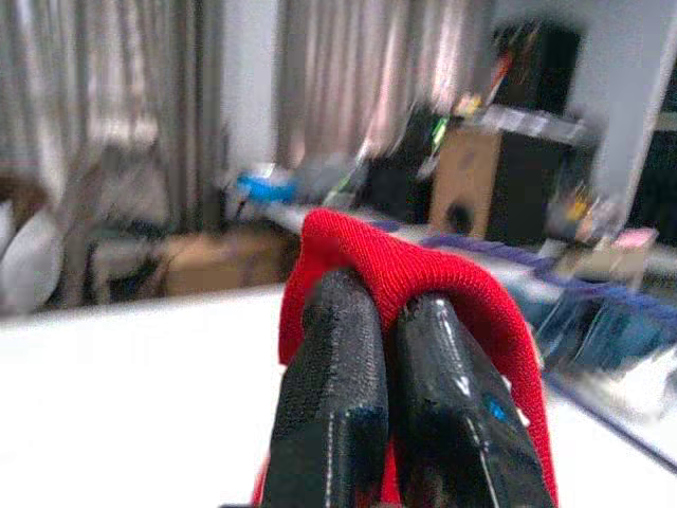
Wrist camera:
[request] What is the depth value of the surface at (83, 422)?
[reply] 435 mm
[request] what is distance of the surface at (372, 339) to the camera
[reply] 67 mm
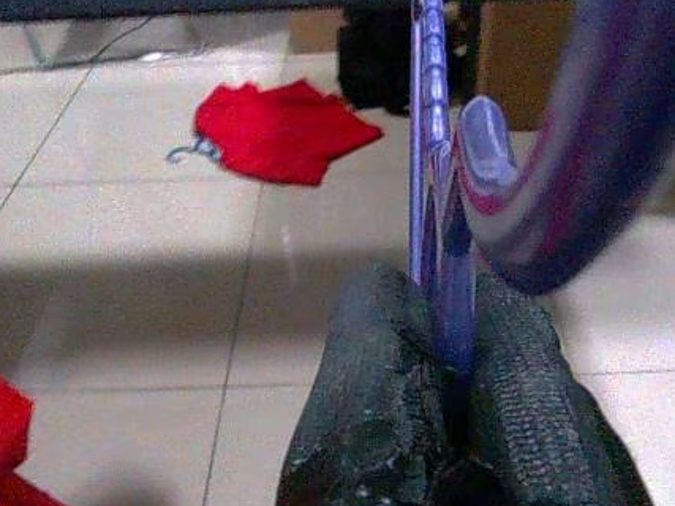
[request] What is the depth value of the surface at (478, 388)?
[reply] 66 mm
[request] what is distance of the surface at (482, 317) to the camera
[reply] 73 mm
